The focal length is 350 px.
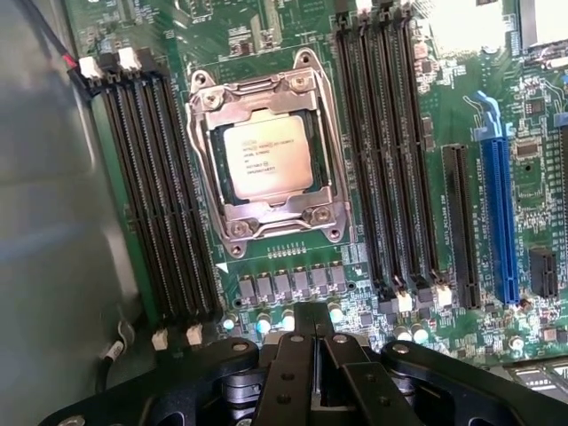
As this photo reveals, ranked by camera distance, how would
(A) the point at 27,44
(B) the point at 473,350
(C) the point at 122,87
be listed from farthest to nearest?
(B) the point at 473,350, (C) the point at 122,87, (A) the point at 27,44

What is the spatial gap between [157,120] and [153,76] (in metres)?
0.022

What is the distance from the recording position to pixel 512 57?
0.175 m

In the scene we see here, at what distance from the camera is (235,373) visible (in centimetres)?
9.8

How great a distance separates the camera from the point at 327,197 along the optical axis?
18.6cm

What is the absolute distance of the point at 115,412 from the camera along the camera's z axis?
73 mm

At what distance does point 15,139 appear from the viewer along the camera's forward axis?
0.139 m

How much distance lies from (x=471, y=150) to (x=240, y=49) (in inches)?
5.21

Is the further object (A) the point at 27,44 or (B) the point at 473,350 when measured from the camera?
(B) the point at 473,350

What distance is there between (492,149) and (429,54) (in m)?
0.058

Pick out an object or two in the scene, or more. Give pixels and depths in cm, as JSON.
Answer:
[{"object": "cpu", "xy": [266, 156], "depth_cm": 18.2}]

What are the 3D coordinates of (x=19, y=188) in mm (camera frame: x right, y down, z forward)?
(-105, -11, 137)

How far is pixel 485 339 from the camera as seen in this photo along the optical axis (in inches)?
7.93

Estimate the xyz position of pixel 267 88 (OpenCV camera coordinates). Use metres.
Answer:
(-0.008, -0.066, 0.178)

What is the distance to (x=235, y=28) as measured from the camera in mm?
179

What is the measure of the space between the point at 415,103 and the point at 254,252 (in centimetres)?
11.7

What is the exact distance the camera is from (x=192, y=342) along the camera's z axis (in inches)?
7.52

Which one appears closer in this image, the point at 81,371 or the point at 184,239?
the point at 81,371
